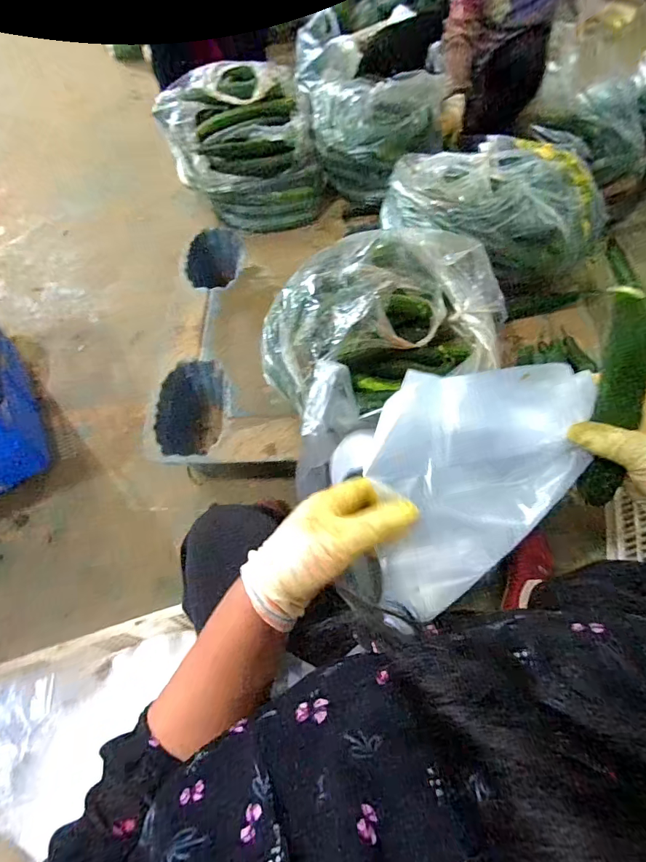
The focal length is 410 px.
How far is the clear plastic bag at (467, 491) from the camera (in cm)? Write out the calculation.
Opposite edges: (422, 372), (422, 621)
Actual size: about 20.1 cm
Size in the image = 621 - 372 = 249 px
Distance = focal length * actual size / size in the image = 410 * 20.1 / 249 = 33.1 cm
